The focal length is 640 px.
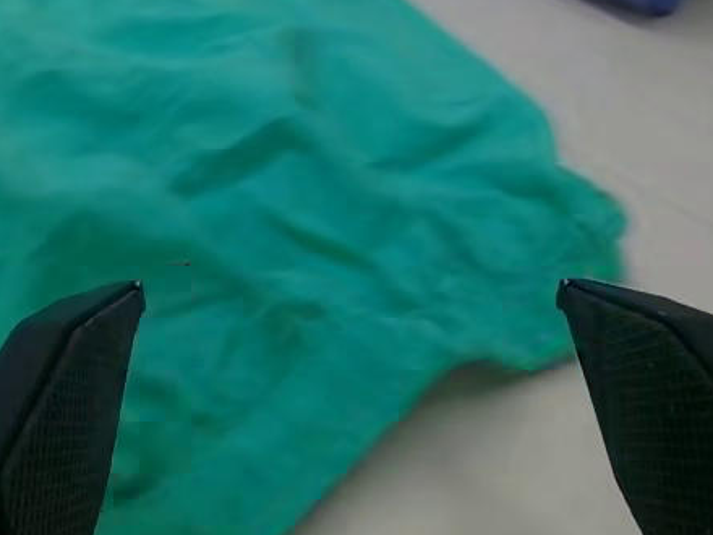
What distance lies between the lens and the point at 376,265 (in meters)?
0.18

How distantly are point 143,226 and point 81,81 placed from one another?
0.07m

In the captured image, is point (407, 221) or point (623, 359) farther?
point (407, 221)

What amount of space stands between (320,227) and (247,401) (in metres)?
0.06

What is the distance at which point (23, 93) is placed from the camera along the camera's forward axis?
19.7cm

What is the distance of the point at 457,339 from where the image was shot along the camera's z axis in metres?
0.17

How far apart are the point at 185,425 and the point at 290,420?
24mm

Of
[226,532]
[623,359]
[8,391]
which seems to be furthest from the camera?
[226,532]

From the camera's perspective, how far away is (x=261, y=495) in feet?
0.44

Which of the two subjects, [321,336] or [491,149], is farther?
[491,149]

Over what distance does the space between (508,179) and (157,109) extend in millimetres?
120

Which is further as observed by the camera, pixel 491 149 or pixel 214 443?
pixel 491 149

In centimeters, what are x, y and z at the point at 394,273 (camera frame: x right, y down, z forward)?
(1.0, 0.1, 18.4)

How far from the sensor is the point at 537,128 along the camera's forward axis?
0.26 meters

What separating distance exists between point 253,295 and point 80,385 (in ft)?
0.29

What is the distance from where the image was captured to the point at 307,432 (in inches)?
5.72

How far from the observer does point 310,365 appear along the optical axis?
15.5cm

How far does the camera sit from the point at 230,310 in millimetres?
159

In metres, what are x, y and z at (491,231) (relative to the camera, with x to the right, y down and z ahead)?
(0.042, -0.012, 0.205)

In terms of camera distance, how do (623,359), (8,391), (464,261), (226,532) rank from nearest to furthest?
(8,391)
(623,359)
(226,532)
(464,261)

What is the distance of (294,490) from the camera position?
0.449 feet

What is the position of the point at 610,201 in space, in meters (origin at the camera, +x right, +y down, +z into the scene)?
(0.090, -0.024, 0.239)
